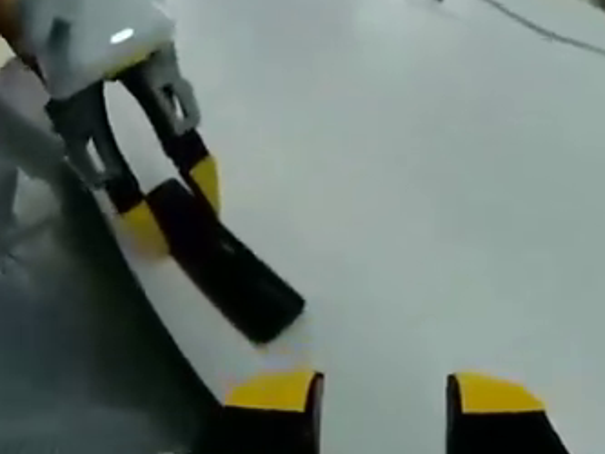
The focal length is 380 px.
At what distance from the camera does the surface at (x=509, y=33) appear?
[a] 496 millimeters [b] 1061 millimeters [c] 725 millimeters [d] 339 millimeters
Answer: a
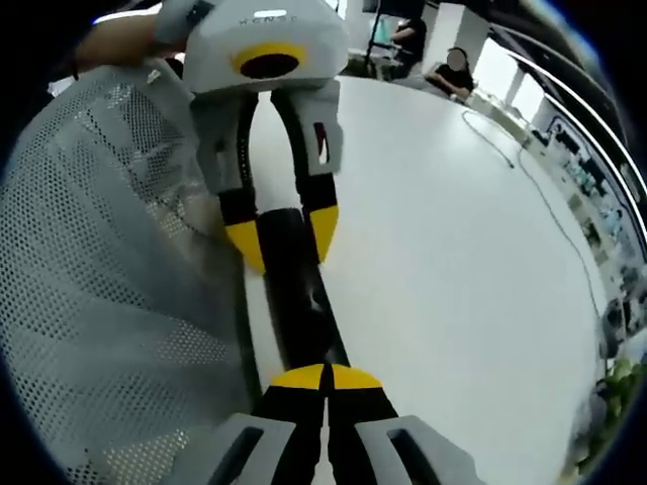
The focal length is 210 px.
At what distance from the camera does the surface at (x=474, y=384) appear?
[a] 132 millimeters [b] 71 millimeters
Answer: a
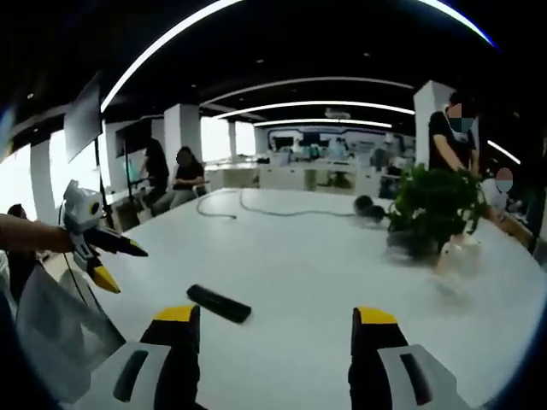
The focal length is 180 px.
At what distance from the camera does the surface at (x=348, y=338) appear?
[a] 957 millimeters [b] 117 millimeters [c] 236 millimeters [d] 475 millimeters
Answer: c
